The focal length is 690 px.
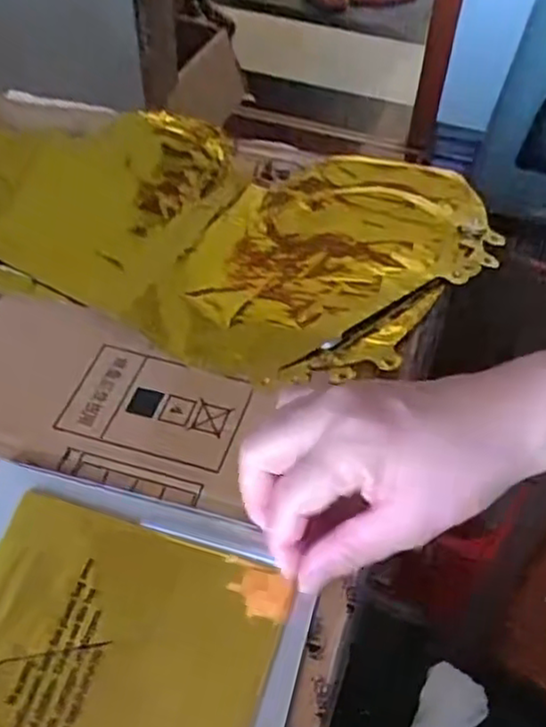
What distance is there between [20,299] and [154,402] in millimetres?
115

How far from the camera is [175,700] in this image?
25.8 centimetres

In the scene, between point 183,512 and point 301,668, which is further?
point 183,512

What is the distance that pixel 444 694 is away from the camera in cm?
49.6

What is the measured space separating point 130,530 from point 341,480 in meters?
0.105

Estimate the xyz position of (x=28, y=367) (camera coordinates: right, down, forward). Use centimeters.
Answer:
(-13.4, 0.5, 39.0)

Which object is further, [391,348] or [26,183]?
[26,183]

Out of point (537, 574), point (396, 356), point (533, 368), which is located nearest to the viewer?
point (533, 368)

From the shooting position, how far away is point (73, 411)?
366mm

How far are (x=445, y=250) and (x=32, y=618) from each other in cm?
33.9

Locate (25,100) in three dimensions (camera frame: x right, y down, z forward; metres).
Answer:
(-0.197, -0.201, 0.610)

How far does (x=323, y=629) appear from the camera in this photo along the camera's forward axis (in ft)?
0.938

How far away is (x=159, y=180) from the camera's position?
53.4 cm

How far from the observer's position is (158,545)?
0.306 metres

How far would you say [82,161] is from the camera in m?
0.552

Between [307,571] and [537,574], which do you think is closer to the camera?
[307,571]

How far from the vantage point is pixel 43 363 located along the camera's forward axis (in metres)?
0.392

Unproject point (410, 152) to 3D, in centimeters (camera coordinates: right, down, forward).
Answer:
(40.9, -60.1, 223.2)

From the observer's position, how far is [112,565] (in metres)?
0.295

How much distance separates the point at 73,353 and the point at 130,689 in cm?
19.7

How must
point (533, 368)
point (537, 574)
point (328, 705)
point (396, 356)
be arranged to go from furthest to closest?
1. point (537, 574)
2. point (396, 356)
3. point (533, 368)
4. point (328, 705)

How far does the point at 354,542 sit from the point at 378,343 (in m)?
0.158

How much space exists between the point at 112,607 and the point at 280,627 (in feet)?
0.236
